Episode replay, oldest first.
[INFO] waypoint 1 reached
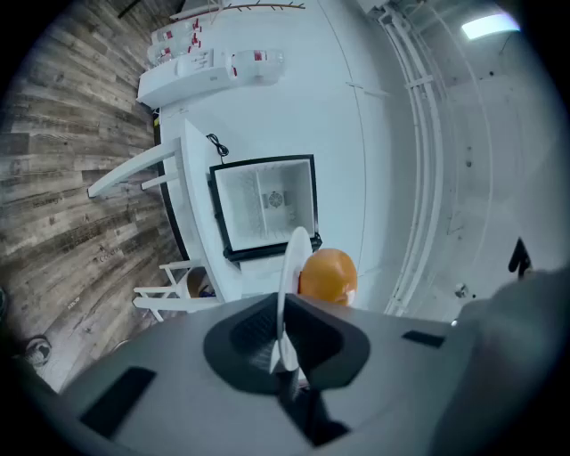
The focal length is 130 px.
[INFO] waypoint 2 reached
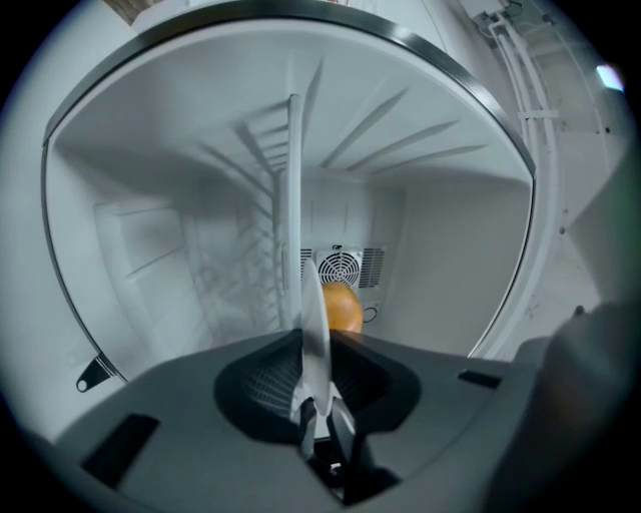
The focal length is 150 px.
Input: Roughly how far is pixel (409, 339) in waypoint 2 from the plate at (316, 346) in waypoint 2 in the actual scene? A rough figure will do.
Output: Just about 10 inches.
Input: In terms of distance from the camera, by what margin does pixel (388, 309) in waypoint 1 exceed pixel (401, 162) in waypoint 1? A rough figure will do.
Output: 24 inches.
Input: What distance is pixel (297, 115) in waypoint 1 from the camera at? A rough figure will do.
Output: 34 inches.
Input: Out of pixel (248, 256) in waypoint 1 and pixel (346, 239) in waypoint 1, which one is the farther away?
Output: It would be pixel (346, 239) in waypoint 1.
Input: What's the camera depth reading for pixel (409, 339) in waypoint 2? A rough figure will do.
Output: Depth: 10 inches.
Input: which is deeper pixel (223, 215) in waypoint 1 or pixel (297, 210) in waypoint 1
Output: Pixel (297, 210) in waypoint 1 lies farther out.
